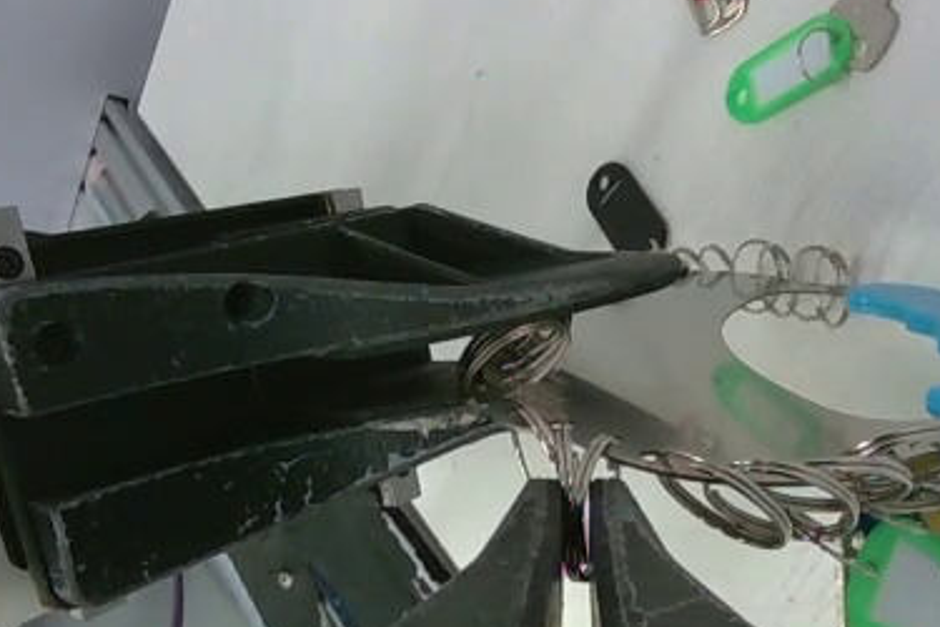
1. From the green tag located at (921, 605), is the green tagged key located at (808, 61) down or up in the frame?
up
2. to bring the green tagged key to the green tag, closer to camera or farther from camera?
closer
